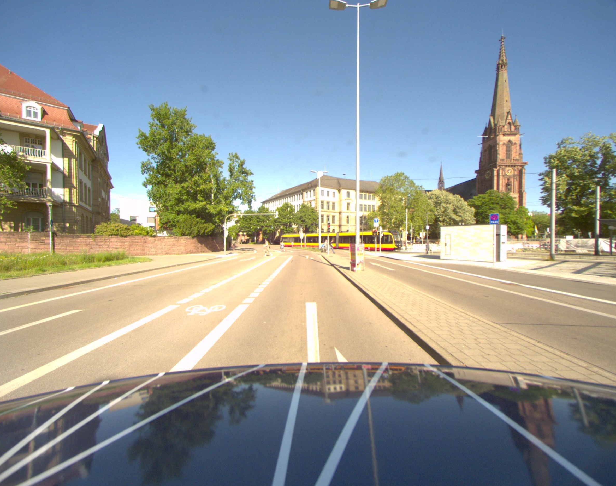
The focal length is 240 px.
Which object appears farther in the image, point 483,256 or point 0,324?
point 483,256

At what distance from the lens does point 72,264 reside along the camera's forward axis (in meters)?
14.1

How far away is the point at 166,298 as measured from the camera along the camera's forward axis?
293 inches

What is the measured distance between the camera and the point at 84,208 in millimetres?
32785

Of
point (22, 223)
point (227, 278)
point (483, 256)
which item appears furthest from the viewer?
point (22, 223)

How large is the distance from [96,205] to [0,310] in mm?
43131

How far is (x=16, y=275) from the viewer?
10745 millimetres

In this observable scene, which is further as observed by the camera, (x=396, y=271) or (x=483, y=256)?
(x=483, y=256)

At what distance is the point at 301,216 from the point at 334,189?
19.1 m

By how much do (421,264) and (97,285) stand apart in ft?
61.6

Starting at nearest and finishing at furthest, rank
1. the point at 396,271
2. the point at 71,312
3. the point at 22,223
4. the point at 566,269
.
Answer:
1. the point at 71,312
2. the point at 396,271
3. the point at 566,269
4. the point at 22,223

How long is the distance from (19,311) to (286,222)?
71454 mm

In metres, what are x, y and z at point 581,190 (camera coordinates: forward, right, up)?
(40.34, 45.81, 8.82)

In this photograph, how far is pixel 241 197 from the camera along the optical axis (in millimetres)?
35916

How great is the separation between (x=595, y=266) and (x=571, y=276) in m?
6.22

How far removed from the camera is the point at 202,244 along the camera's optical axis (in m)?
33.0

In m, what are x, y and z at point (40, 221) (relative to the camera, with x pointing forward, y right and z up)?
(28.21, -32.26, 2.53)

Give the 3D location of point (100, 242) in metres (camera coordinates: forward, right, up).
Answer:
(22.23, -19.67, 0.02)

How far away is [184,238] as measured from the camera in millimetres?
29855

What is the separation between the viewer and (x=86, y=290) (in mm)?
9017

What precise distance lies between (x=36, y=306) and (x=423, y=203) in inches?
2670

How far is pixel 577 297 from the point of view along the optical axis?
7.34 meters

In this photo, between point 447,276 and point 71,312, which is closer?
point 71,312
